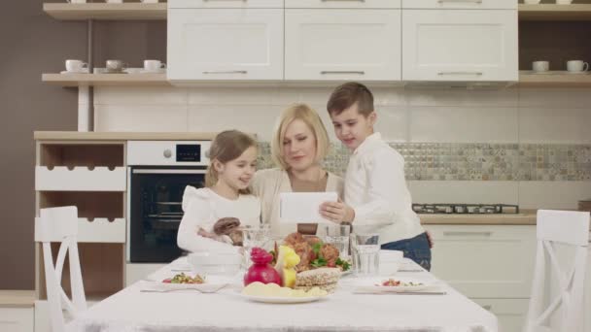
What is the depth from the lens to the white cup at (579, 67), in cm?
420.3
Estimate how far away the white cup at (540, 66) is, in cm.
422.7
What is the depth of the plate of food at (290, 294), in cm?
165.3
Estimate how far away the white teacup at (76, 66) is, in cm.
430.5
